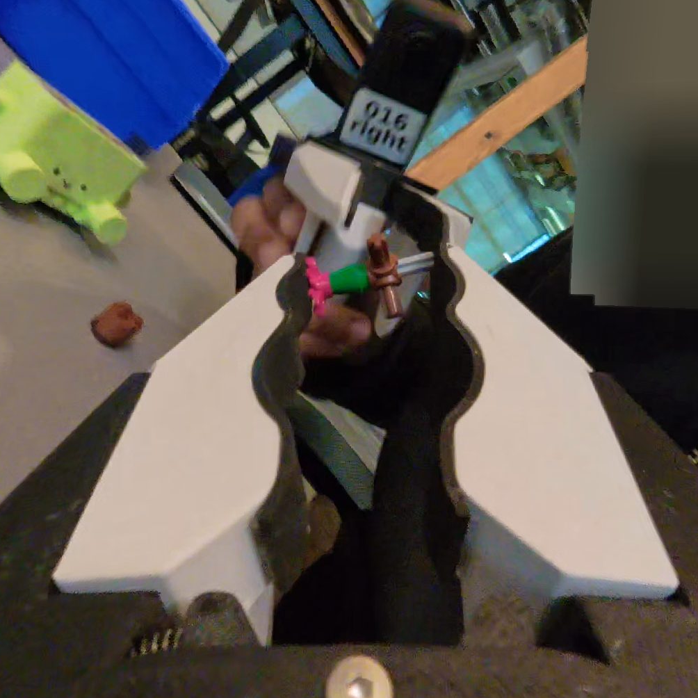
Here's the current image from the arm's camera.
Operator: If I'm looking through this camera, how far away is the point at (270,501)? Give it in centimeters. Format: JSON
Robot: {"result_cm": 7.4}
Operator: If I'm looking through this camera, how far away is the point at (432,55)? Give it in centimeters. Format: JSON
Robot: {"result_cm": 26.6}
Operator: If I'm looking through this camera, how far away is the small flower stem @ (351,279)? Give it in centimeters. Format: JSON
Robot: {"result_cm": 14.2}
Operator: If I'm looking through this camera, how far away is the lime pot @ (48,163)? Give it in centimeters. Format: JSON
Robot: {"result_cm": 23.4}
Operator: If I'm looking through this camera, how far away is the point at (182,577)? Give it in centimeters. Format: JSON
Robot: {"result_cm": 6.6}
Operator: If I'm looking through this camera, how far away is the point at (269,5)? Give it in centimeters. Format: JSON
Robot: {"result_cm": 232.2}
